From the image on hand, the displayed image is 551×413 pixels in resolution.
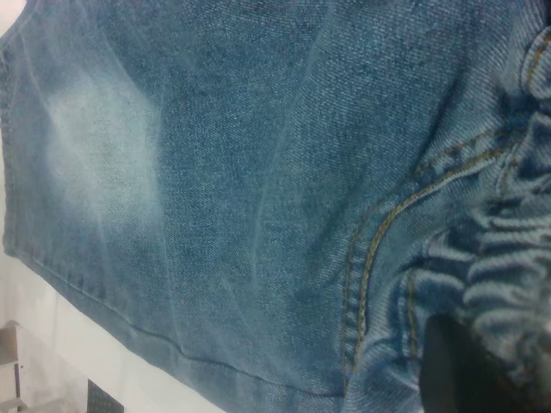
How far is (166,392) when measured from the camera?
0.29 m

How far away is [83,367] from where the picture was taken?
370 millimetres

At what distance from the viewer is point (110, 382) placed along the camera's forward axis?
0.34m

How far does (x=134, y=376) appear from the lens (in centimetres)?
31.8

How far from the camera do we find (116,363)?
0.33 m
